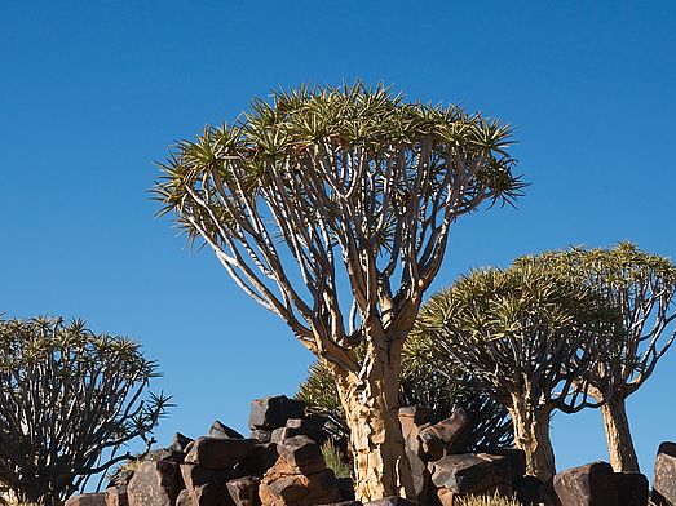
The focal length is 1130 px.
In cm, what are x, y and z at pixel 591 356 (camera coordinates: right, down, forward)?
(546, 224, 2429)

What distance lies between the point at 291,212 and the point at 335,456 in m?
5.69

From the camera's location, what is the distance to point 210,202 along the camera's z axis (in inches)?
738

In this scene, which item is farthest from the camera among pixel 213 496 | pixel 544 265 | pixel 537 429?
pixel 544 265

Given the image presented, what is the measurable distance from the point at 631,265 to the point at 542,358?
4824 mm

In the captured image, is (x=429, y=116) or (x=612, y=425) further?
(x=612, y=425)

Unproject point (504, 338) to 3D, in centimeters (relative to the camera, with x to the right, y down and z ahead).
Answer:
(352, 181, 2377)

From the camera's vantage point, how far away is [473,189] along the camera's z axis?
63.8ft

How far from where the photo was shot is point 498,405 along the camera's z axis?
26.1 metres

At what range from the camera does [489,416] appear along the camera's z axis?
26.0 meters

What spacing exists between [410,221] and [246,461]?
4705 mm

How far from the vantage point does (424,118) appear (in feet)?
61.3

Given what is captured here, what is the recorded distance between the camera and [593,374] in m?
25.3

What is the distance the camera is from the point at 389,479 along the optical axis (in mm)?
16841

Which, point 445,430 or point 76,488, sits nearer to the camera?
point 445,430

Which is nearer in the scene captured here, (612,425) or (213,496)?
(213,496)

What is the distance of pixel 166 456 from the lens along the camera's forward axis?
17.4 metres

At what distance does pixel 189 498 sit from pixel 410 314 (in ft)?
15.3

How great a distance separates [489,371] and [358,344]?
6519 millimetres

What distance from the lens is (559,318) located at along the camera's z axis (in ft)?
76.8

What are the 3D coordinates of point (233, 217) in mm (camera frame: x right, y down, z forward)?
(-1695, -574, 18275)

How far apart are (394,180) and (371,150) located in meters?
0.69

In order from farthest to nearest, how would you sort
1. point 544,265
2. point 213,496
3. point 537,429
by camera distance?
point 544,265 > point 537,429 > point 213,496
